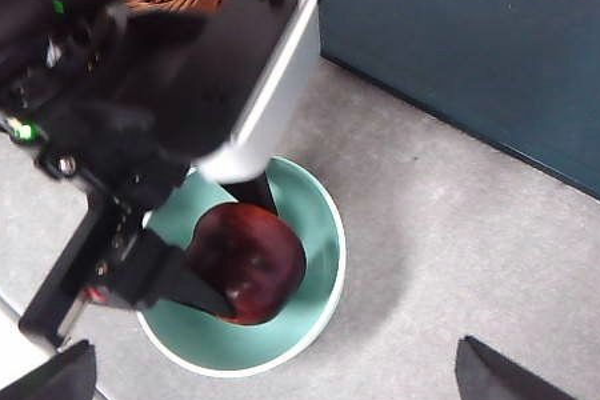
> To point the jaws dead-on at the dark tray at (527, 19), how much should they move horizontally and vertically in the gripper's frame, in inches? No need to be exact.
right 6 in; up 2 in
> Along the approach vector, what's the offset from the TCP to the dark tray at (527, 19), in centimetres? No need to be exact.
27 cm
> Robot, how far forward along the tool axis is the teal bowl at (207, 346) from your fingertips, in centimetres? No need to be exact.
16 cm
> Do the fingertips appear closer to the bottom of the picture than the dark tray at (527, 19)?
yes
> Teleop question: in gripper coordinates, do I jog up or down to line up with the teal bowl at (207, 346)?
down
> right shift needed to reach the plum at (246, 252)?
no
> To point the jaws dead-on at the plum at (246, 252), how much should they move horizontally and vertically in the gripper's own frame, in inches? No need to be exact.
left 1 in; down 2 in
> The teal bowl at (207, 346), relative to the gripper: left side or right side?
left
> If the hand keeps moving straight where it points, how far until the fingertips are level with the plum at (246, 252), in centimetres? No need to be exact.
15 cm
